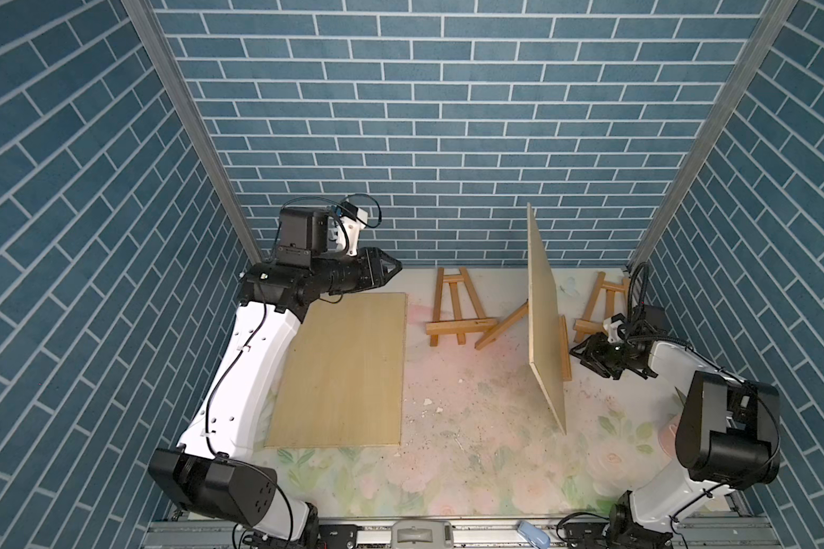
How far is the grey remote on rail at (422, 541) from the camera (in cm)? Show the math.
Actual span ~ 11.6 cm
Opposite edges: (391, 541), (453, 541)
Apparent span = 453 - 391 = 62 px
Focal length ~ 390 px
Depth = focal length * actual span / apparent span = 390 * 11.6 / 62 = 73.0 cm
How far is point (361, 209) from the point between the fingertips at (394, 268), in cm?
12.1
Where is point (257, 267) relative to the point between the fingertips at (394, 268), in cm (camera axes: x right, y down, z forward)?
-15.4, 1.7, -21.6
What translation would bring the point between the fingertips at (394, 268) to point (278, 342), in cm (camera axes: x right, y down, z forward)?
-11.7, 11.0, -24.2
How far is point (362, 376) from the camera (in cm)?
97.9
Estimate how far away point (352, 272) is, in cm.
61.6
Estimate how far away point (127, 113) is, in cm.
72.3
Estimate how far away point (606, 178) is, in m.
1.028
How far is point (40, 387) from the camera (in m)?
0.558
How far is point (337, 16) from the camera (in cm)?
75.2
